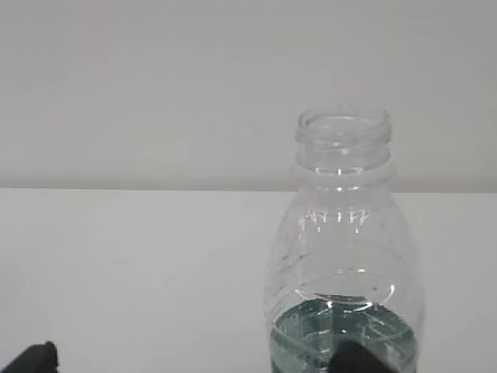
Find: distance between gripper tips and the bottle near [341, 278]. -> 8.4 cm
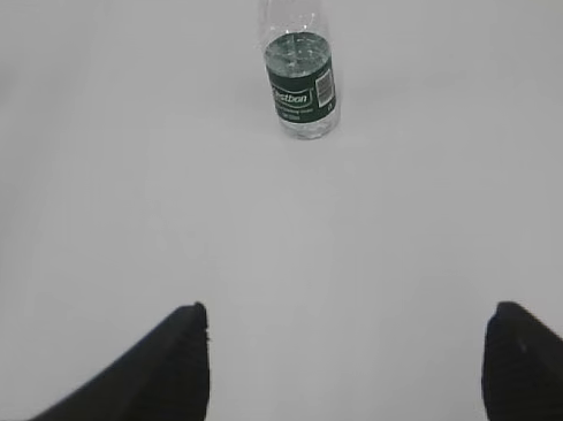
Find: distance between gripper tips and the bottle near [299, 54]. -> 36.6 cm
